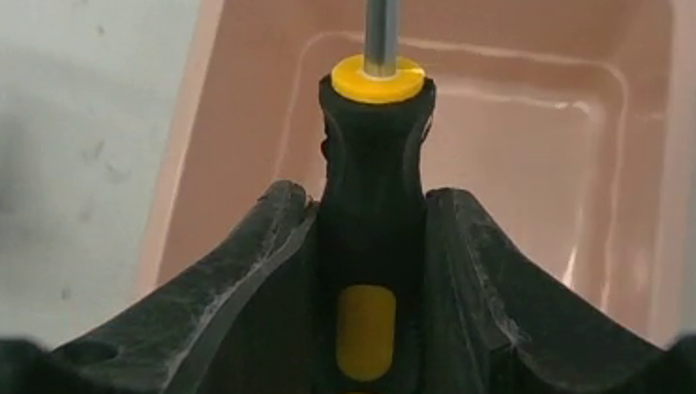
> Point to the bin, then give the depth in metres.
column 235, row 57, 0.382m
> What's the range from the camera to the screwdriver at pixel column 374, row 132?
0.125m
